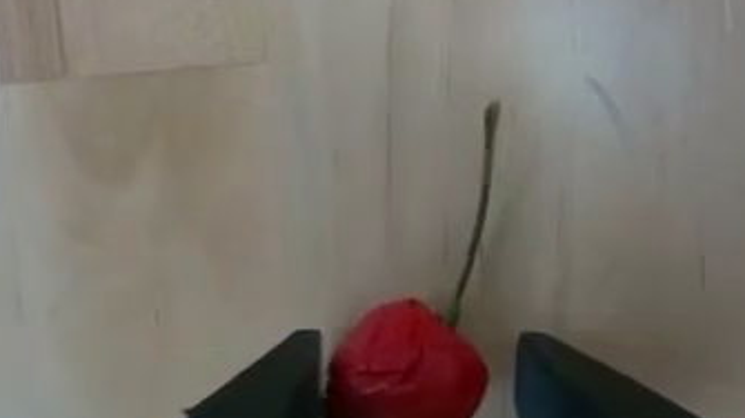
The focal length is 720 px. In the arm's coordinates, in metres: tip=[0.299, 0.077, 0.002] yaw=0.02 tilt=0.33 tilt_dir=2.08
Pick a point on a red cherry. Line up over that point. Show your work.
Red cherry: at (405, 387)
Going straight down, the gripper lands at: (422, 361)
Gap right in the image ≈ -0.001 m
Gap up in the image ≈ -0.002 m
Image right, in the arm's axes = (cos(yaw), sin(yaw)) = (cos(0.02), sin(0.02)) = (1.000, 0.020)
Image up, in the arm's axes = (-sin(yaw), cos(yaw)) = (-0.020, 1.000)
Move = gap right × image right + gap up × image up = -0.001 × (1.000, 0.020) + (-0.002) × (-0.020, 1.000) = (-0.001, -0.002) m
New position = tip + move = (0.299, 0.077) + (-0.001, -0.002) = (0.298, 0.075) m
Length of the move = √((-0.001)² + (-0.002)²) = 0.002 m
Lined up before moving (within 0.02 m)? 0.002 < 0.02, so yes
